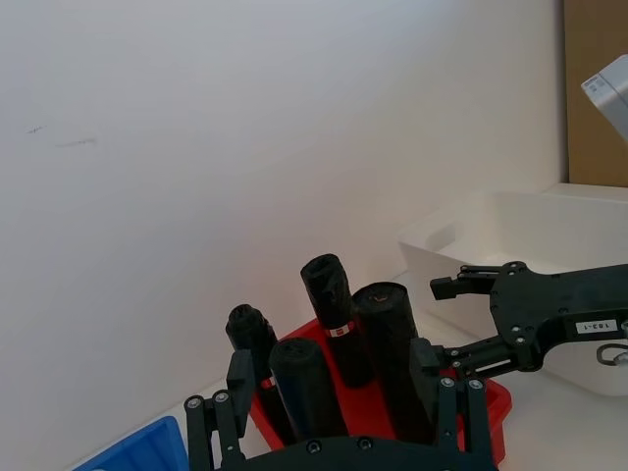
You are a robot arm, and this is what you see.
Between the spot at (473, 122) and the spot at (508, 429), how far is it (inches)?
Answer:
20.1
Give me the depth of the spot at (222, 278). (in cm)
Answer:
51.1
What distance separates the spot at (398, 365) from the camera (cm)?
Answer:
31.8
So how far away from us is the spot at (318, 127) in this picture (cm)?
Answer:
54.3
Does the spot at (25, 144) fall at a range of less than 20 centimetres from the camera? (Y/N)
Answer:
N
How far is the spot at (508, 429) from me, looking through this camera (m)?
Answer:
0.357
